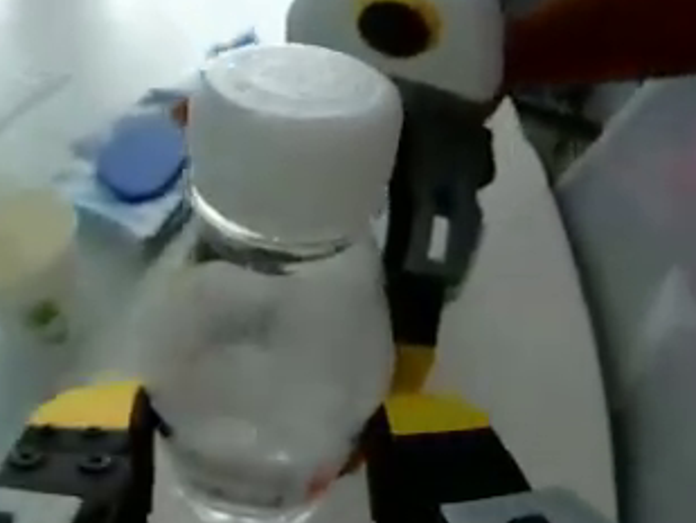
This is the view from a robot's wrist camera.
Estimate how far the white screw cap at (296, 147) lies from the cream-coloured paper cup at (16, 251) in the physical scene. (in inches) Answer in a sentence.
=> The actual distance between the cream-coloured paper cup at (16, 251) and the white screw cap at (296, 147) is close to 9in.
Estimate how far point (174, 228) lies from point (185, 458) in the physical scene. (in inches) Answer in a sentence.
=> The actual distance between point (185, 458) and point (174, 228) is close to 10in.
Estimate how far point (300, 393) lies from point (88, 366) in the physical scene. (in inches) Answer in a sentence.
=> The actual distance between point (88, 366) and point (300, 393) is close to 8in.
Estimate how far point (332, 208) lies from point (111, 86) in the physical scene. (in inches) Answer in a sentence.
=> The actual distance between point (111, 86) and point (332, 208) is close to 20in.
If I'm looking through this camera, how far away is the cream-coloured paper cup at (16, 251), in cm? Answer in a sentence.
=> The camera is separated from the cream-coloured paper cup at (16, 251) by 21cm.
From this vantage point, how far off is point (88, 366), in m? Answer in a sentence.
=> The camera sees point (88, 366) at a depth of 0.24m.
